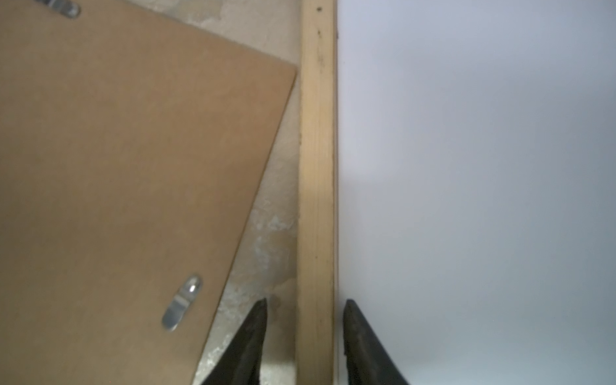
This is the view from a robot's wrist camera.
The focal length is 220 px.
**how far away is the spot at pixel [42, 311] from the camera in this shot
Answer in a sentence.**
The camera is separated from the spot at pixel [42, 311] by 9.7 centimetres.

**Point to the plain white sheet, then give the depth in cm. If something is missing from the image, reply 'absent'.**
[471, 167], 11.5 centimetres

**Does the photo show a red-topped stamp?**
no

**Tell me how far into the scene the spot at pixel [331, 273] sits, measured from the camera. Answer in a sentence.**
The depth of the spot at pixel [331, 273] is 9.1 centimetres.

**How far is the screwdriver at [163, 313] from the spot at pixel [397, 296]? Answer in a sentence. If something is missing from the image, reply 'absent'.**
absent

